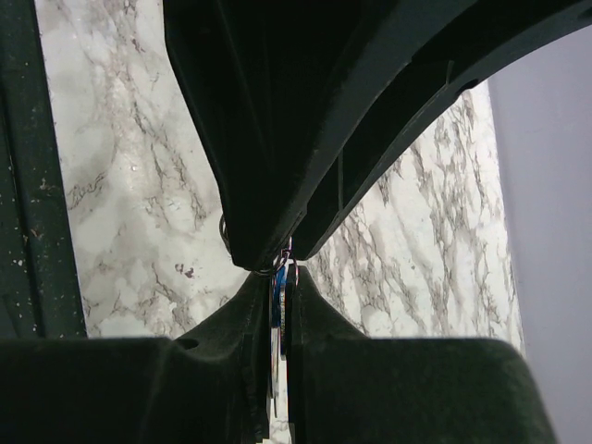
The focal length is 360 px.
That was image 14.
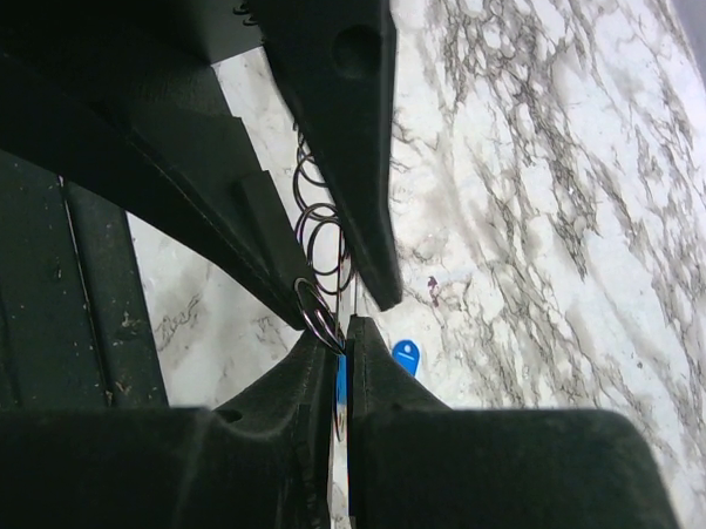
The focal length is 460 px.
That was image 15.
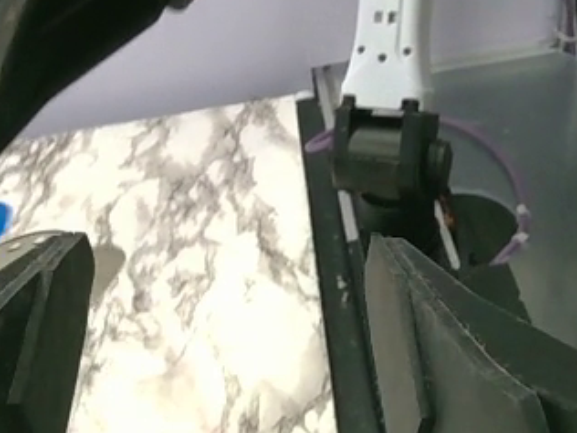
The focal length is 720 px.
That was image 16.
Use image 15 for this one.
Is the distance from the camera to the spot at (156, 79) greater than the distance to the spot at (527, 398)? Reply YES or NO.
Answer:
NO
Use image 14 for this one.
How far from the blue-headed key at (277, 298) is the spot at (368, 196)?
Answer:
Approx. 38.9cm
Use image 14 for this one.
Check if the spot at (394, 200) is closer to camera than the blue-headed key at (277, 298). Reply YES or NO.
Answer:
NO
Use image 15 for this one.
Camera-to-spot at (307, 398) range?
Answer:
Approx. 8.4cm
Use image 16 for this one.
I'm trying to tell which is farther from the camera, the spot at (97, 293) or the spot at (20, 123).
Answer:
The spot at (97, 293)
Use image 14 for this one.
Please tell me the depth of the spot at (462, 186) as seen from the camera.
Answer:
Approx. 61.9cm
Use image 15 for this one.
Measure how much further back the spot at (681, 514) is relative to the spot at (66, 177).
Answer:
Approx. 34.3cm
